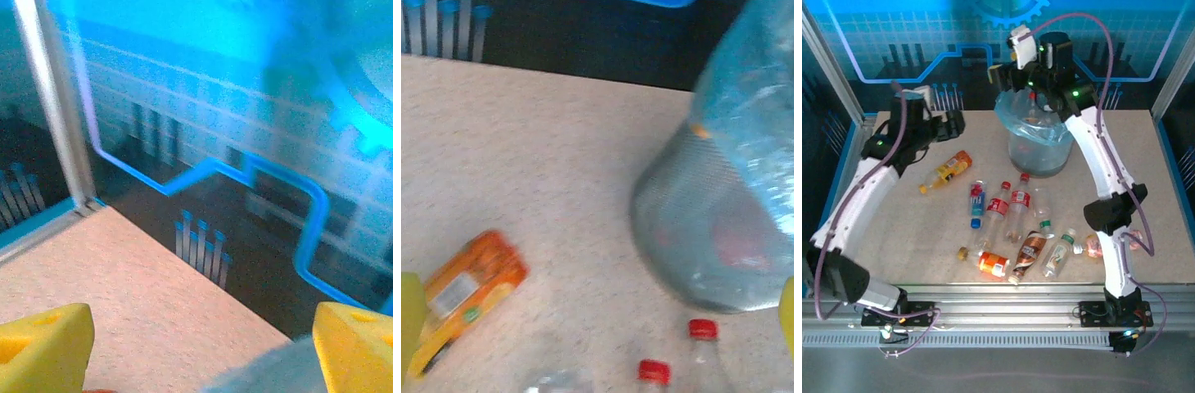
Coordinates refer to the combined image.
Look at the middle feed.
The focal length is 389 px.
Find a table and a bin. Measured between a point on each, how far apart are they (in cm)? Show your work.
Table: at (476, 144), depth ≈ 45.7 cm
Bin: at (694, 234), depth ≈ 35.0 cm
Gap across the image ≈ 24.5 cm
Depth gap = 45.7 - 35.0 = 10.7 cm
Total distance = √(gap across the image² + depth gap²) = √(24.5² + 10.7²) = 26.7 cm
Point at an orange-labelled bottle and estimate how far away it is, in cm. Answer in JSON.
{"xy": [466, 289], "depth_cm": 32.1}
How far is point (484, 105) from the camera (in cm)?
48.8
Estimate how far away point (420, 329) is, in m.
0.094
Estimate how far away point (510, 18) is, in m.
0.461
